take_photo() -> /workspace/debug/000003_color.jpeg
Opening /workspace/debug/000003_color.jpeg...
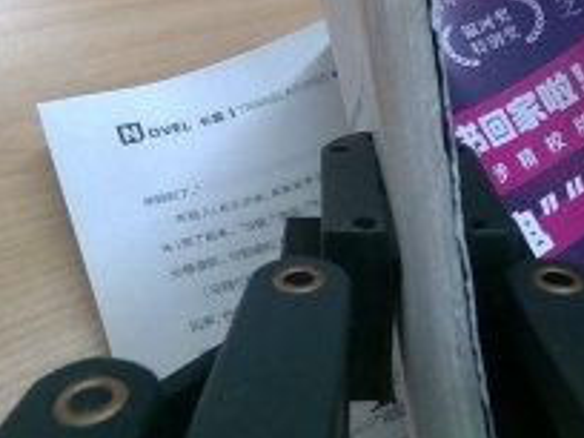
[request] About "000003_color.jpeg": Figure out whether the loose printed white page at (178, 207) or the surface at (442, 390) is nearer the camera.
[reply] surface at (442, 390)
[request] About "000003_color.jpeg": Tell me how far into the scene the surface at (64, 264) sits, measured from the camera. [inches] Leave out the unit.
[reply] 6.2
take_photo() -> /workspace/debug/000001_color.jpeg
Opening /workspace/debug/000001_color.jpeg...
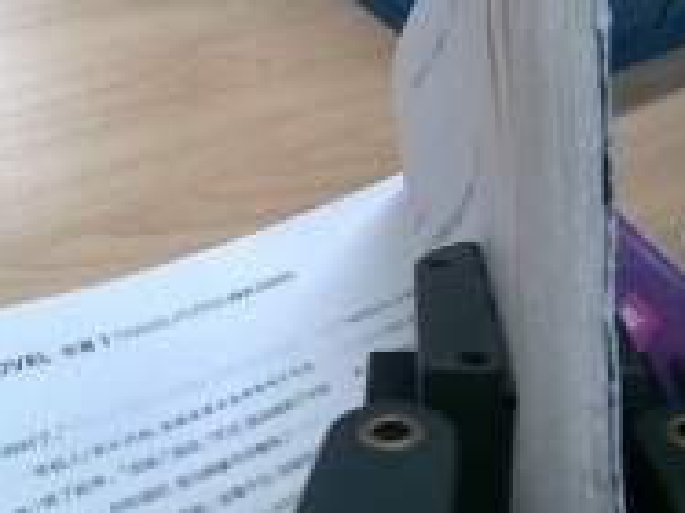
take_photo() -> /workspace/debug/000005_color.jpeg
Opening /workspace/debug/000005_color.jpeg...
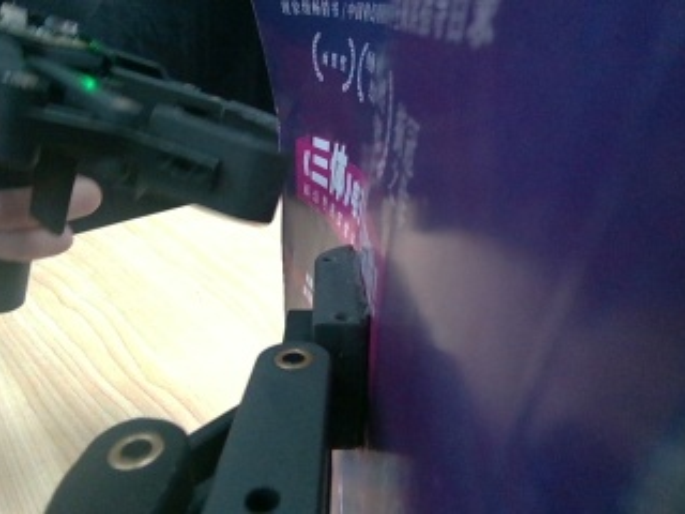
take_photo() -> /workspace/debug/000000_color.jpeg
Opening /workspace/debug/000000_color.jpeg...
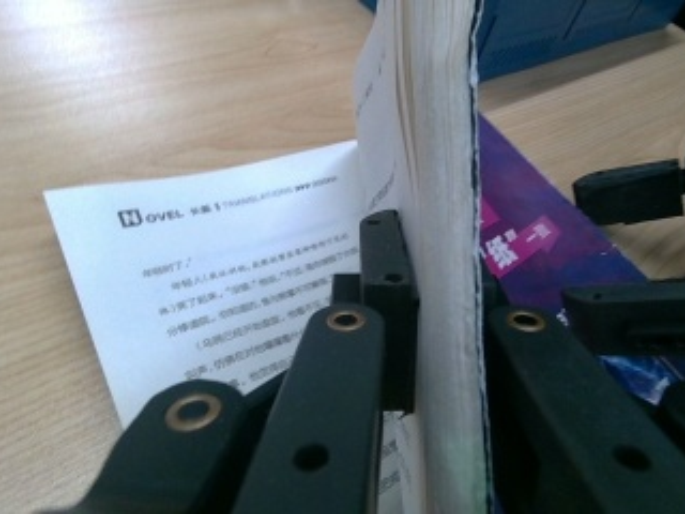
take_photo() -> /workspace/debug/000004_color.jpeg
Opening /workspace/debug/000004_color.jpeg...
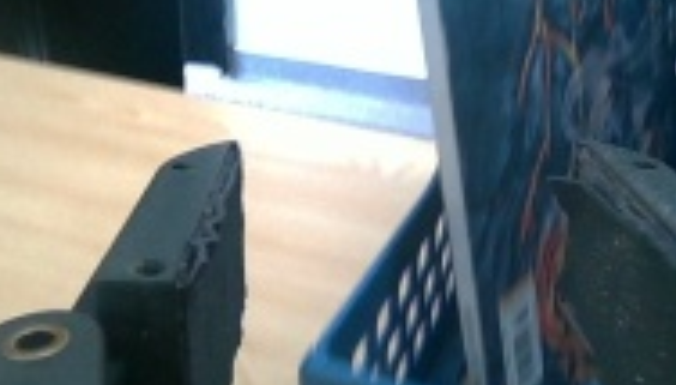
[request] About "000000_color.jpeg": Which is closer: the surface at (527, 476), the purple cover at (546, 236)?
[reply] surface at (527, 476)
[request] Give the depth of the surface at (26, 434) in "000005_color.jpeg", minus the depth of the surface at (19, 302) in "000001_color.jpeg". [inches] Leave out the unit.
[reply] 3.2
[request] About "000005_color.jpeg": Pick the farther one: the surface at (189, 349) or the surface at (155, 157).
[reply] surface at (189, 349)
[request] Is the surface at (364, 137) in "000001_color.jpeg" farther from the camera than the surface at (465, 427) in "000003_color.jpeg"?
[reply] Yes.
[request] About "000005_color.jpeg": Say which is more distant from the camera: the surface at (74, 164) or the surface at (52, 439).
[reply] surface at (52, 439)
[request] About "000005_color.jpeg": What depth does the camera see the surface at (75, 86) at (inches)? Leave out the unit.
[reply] 4.9
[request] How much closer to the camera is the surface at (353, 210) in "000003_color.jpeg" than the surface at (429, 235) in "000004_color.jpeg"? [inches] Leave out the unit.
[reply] 6.8
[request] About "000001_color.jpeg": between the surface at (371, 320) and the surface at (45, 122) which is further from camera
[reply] surface at (45, 122)
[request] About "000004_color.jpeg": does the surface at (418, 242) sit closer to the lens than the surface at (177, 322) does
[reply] No.
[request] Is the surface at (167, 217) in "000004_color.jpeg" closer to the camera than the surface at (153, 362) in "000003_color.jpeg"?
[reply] Yes.
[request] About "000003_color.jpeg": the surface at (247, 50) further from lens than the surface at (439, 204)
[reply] Yes.
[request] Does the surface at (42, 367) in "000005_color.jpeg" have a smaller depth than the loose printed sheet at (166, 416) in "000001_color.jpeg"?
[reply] No.
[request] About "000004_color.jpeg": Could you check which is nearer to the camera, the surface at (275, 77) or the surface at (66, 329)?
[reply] surface at (66, 329)
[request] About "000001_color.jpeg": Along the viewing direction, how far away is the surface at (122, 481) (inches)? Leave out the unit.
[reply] 6.5
